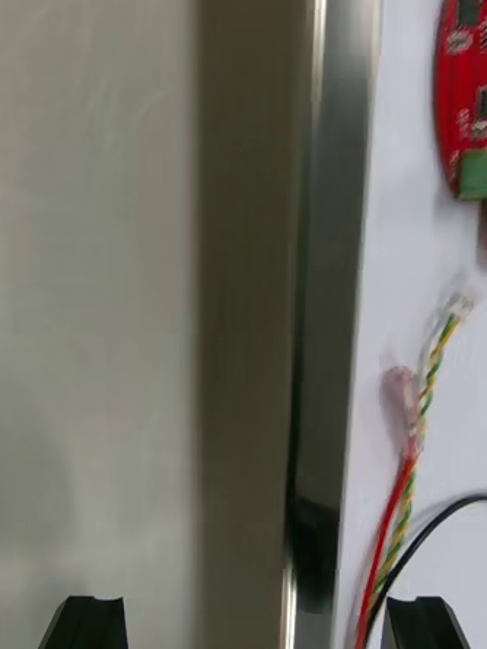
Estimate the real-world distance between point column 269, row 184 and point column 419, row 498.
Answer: 9.9 centimeters
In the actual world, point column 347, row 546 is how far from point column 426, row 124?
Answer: 10.7 centimeters
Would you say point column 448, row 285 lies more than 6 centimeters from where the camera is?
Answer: yes
